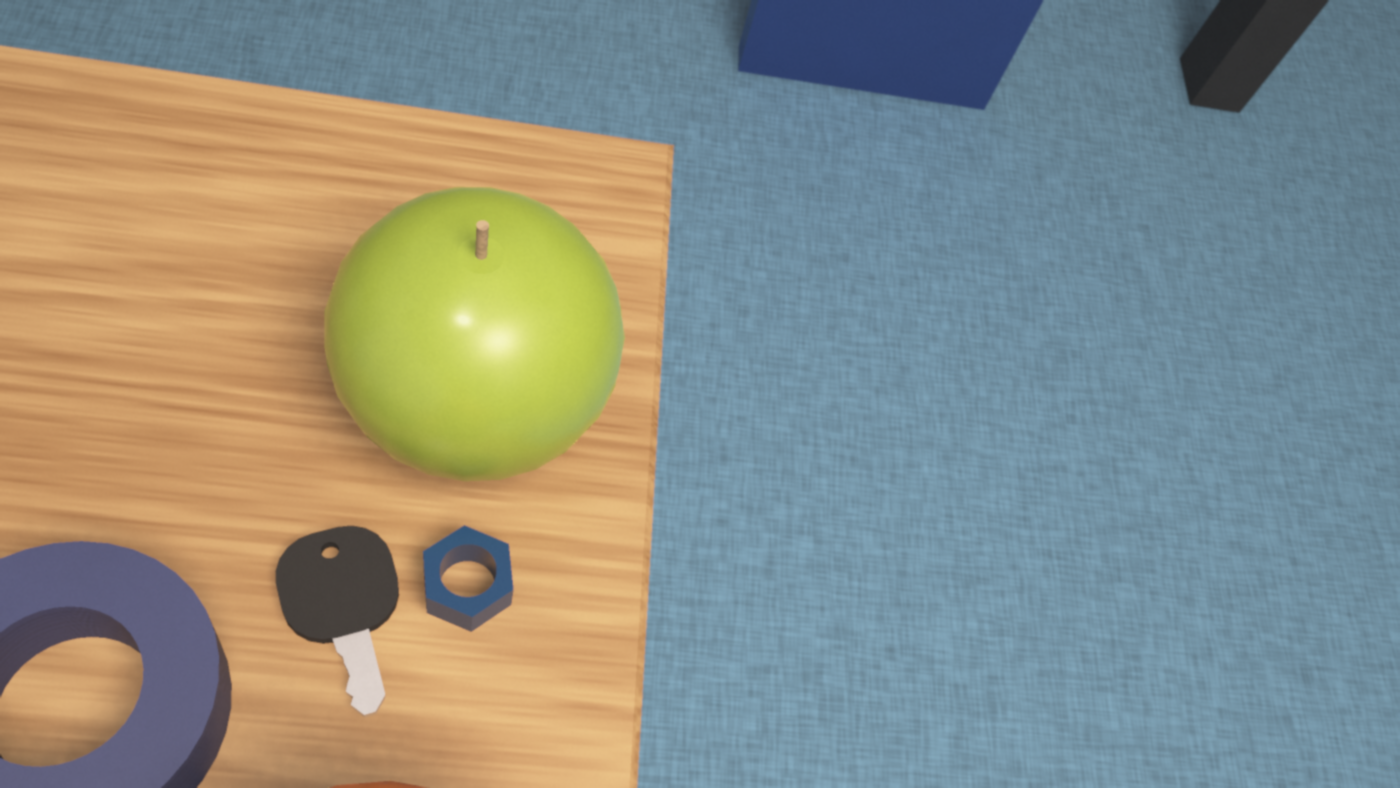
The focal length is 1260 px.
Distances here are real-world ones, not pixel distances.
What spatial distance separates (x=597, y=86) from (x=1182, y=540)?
2.865ft

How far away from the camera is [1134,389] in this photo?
1.477 m

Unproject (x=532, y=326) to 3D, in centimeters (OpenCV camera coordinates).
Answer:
(-3.5, -1.4, 26.1)

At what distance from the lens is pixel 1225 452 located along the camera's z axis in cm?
145.6

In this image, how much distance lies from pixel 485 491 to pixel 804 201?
1266 millimetres

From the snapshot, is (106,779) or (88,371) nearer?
(106,779)

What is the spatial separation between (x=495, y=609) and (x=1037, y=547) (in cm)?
114.5

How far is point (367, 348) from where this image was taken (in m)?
0.261

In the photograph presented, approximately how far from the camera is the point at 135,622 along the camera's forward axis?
255 millimetres

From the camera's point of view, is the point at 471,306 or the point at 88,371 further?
the point at 88,371

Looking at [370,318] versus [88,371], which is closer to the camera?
[370,318]

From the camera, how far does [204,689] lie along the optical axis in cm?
25.1

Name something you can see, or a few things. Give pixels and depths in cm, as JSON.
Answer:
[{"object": "nut", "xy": [463, 551], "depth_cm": 28.8}]

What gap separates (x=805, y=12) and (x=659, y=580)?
28.51 inches

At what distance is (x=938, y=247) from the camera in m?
1.532

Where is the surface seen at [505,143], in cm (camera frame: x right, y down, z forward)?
(-5.5, -7.1, 35.8)

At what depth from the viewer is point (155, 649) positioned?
0.253 m

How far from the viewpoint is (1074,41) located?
69.49 inches
